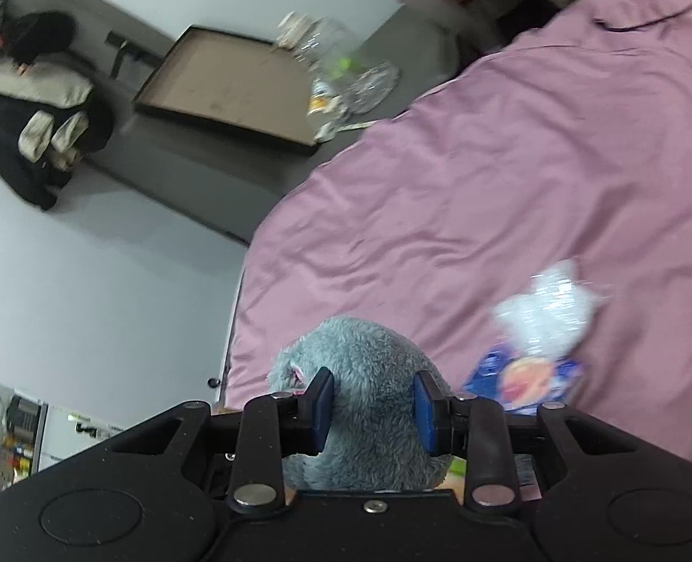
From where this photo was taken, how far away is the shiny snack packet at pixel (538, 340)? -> about 0.239 m
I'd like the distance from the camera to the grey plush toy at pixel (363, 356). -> about 0.134 m
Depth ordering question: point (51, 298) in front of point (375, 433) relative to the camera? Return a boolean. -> false
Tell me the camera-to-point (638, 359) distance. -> about 0.204 m
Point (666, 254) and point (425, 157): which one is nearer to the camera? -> point (666, 254)
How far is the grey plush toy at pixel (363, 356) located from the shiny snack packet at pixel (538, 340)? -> about 0.158 m
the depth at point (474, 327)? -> about 0.317 m
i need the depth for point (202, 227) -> about 1.734 m
